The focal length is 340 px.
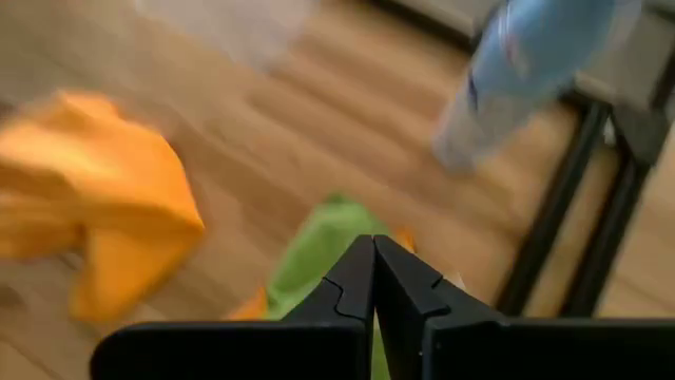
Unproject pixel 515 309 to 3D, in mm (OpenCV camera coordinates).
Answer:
(155, 107, 309)

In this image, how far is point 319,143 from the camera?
0.358m

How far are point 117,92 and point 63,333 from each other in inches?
9.60

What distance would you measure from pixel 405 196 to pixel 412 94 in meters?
0.114

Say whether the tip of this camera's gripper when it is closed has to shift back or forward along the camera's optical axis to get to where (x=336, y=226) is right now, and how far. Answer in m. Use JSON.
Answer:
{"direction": "forward", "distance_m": 0.191}

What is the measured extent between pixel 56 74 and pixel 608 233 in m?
0.593

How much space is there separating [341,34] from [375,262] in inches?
14.14

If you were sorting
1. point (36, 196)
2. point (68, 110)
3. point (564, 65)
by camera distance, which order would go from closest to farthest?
1. point (564, 65)
2. point (36, 196)
3. point (68, 110)

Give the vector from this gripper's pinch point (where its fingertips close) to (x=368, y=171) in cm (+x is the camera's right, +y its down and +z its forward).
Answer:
(1.4, -3.9, 24.2)

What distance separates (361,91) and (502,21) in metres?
0.189

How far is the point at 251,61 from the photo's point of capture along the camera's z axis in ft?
1.239

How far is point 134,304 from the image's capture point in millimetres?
315

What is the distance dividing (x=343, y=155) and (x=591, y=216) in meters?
0.253

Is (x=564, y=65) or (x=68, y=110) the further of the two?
(x=68, y=110)

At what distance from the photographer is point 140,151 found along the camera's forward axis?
32.0 centimetres

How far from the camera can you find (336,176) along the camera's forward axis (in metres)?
0.350

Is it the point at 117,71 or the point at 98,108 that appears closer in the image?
the point at 98,108

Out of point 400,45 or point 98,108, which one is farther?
point 400,45

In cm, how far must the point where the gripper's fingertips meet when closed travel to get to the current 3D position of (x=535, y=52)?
15.9

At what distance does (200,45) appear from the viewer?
382 millimetres

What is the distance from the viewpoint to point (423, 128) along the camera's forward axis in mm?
363

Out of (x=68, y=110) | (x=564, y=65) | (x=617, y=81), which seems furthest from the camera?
(x=617, y=81)

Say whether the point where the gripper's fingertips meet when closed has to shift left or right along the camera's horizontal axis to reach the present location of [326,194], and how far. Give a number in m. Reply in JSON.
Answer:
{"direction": "left", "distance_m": 0.029}

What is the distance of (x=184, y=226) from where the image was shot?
322 millimetres

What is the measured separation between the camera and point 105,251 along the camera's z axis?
304 mm

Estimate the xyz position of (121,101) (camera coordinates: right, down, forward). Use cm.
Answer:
(-24.0, -9.6, 36.5)

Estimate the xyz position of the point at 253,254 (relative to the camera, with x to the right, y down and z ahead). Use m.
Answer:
(-0.088, 0.061, 0.330)
